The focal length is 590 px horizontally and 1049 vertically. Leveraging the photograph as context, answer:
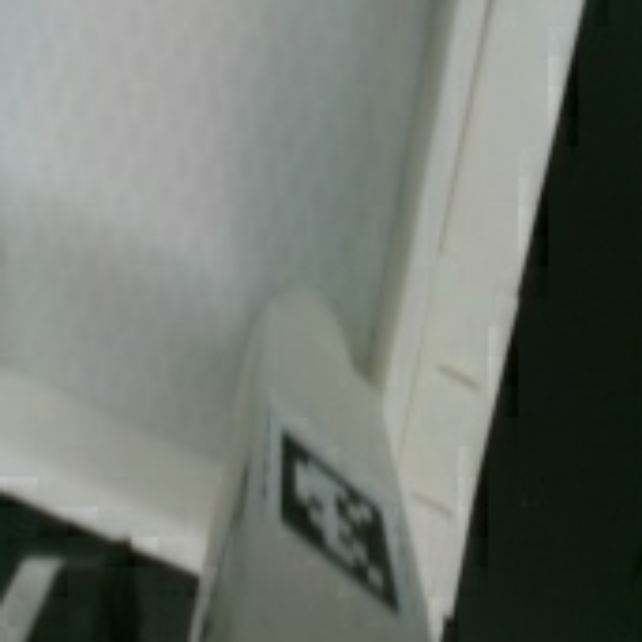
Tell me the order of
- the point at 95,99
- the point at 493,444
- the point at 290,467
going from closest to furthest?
the point at 290,467, the point at 95,99, the point at 493,444

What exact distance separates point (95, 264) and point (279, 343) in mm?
69

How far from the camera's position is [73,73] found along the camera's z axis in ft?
0.531

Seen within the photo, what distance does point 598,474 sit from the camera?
0.188 metres

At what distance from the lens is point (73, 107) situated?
163 mm

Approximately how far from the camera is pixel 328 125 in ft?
0.548

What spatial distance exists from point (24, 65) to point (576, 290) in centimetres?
16.1

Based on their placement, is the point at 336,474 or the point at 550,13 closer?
the point at 336,474

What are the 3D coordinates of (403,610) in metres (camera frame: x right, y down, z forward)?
(0.013, 0.026, 0.094)

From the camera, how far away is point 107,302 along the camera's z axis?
172 mm

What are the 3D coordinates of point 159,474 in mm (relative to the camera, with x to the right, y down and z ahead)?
(-44, 23, 164)

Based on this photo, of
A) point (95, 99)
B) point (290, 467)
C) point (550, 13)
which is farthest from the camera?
point (95, 99)

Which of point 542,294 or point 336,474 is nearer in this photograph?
point 336,474

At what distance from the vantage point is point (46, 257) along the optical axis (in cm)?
16.9

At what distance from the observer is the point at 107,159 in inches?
6.53

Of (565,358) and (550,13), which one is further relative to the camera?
(565,358)

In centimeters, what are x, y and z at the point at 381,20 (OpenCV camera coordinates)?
(1.7, -4.7, 16.3)

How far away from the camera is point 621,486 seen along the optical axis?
18.8 cm

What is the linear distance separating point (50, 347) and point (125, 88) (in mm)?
47

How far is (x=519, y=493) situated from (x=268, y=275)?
8.9 cm

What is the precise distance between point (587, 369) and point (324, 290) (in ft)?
0.273

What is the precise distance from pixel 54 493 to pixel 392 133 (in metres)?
0.103

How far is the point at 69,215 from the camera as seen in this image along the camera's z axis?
0.168m
